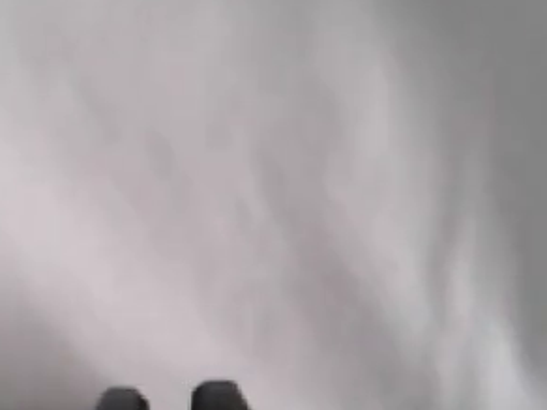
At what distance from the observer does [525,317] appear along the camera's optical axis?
15.5 centimetres

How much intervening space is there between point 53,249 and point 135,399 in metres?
0.062

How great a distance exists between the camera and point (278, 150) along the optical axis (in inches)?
6.26

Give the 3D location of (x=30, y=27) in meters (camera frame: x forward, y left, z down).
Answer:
(0.163, 0.044, -0.032)

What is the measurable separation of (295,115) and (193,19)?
0.080ft

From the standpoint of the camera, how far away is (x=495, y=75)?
154 millimetres

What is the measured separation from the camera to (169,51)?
0.160m

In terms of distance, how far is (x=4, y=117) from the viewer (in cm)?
16.5

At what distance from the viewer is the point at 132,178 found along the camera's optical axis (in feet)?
0.535

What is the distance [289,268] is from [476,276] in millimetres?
30

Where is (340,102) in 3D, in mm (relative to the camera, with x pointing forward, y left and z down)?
(157, -11, -17)

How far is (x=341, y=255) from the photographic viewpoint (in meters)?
0.159

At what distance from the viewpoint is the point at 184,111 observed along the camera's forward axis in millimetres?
161

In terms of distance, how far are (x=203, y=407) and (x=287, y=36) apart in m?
0.073

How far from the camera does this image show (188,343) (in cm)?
16.3

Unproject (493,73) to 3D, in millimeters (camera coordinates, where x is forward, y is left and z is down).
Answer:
(154, -35, -21)

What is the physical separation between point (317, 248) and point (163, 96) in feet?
0.123

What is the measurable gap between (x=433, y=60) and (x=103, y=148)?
5.8 centimetres
